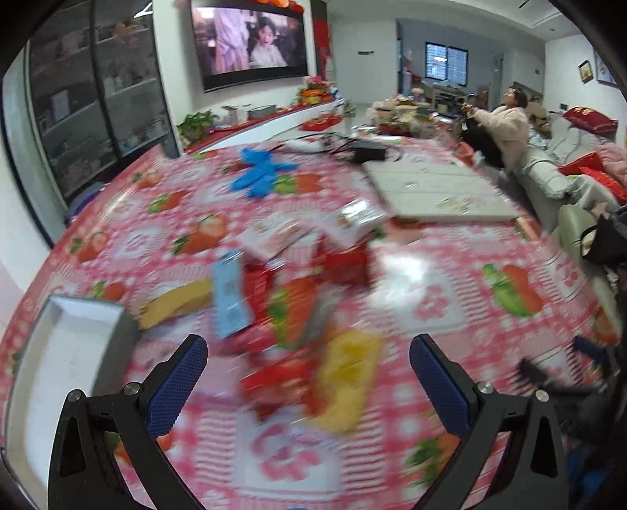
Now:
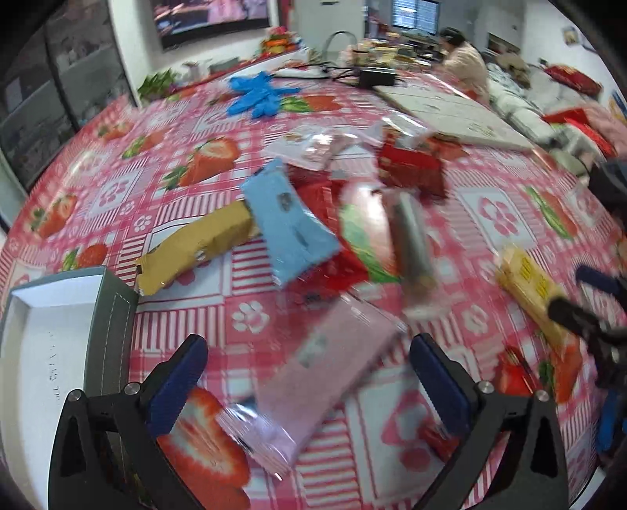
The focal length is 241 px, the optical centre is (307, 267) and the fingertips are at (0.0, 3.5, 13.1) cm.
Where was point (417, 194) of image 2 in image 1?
[345, 283]
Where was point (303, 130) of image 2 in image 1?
[272, 219]
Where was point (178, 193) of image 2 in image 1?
[179, 259]
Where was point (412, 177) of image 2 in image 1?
[337, 270]
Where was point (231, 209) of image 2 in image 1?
[203, 284]
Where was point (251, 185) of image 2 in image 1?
[219, 269]
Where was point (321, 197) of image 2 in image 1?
[258, 285]
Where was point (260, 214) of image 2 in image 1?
[216, 291]
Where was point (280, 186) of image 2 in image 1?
[232, 275]
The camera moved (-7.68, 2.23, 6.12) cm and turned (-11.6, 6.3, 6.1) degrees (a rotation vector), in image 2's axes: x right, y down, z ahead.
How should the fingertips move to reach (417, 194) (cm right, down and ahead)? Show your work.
Same point in image 1: (345, 283)
Lens distortion: too large to triangulate
Depth ≈ 16.9 cm
Right of the camera ≈ 8.6 cm
Down from the camera ≈ -5.7 cm
Offset = (right, down, depth) - fingertips = (8.6, -5.7, 16.9) - (0.0, 3.5, 13.1) = (8.6, -9.2, 3.8) cm
Between the fingers? no
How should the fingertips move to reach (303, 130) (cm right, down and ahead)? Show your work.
Same point in image 1: (272, 219)
Lens distortion: noticeable, but triangulation still works here
With the camera's turn undone = (272, 219) rotated by (11.6, -6.3, -6.1) degrees = (233, 169)
Disparity in x = 233 - 303 = -70 px
Pixels from centre = 233 - 307 = -74 px
Depth = (focal length × move right - pixels from centre × move ahead) / disparity = (241 × (-7.68) - (-74) × 6.12) / (-70) = (-1850.88 - (-452.88)) / (-70) = -1398 / (-70) = 20.0 cm
Right of the camera ≈ -0.4 cm
Down from the camera ≈ -12.9 cm
Offset = (right, down, depth) - fingertips = (-0.4, -12.9, 20.0) - (0.0, 3.5, 13.1) = (-0.4, -16.4, 6.9) cm
Between the fingers? no
